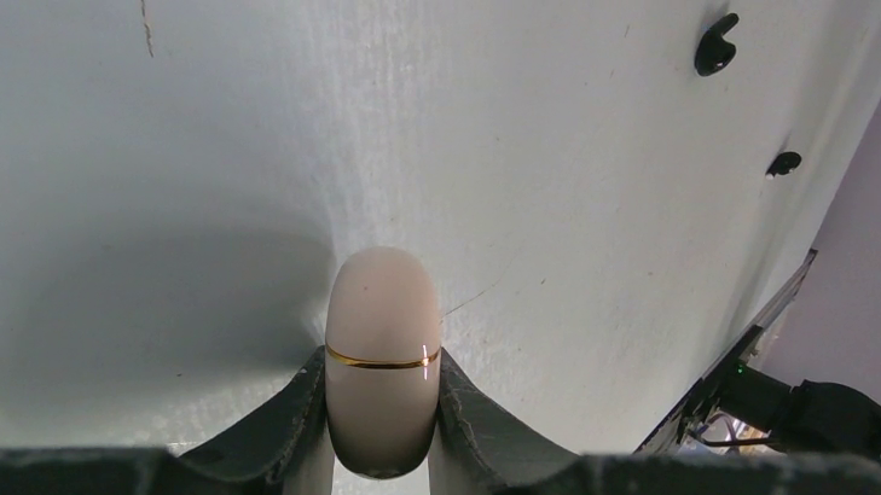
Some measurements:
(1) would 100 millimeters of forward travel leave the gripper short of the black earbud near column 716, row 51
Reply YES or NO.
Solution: YES
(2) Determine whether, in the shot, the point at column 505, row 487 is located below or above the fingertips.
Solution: below
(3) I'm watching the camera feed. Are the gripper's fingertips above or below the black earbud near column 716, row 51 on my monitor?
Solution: below
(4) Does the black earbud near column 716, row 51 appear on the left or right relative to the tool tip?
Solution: right
